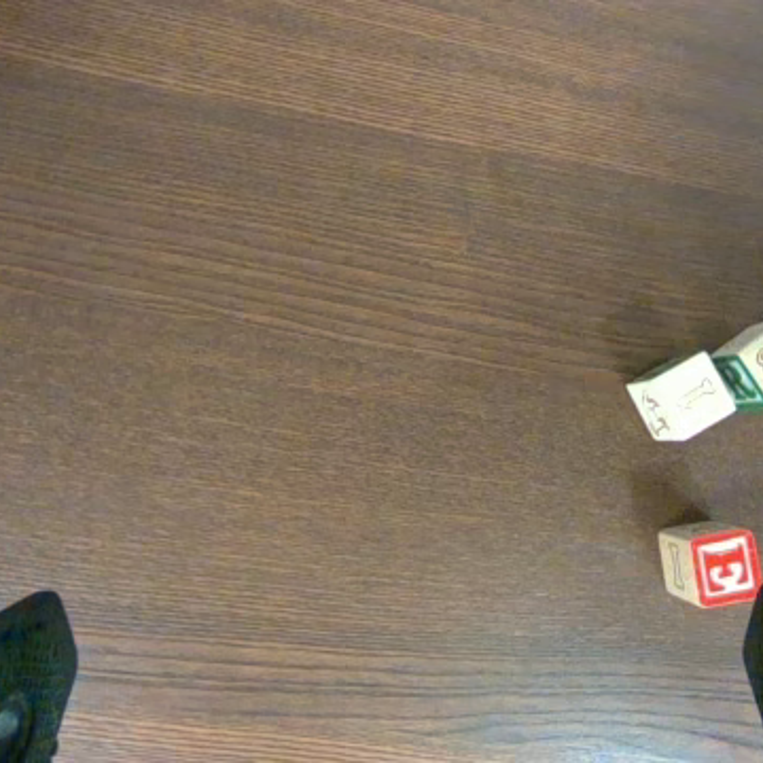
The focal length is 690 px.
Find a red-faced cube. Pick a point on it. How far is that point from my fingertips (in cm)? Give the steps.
Where the fingertips would meet: at (408, 626), depth ≈ 9.5 cm
Red-faced cube: at (713, 569), depth ≈ 29.7 cm
Forward = object depth − fingertip depth = 29.7 − 9.5 = 20.2 cm
Right of the fingertips ≈ 13.0 cm
Down from the fingertips ≈ 4.7 cm
Distance = √(forward² + right² + down²) = √(20.2² + 13.0² + 4.7²) = 24.5 cm
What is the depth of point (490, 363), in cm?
32.6
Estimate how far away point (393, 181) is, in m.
0.328
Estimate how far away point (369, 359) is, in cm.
32.0
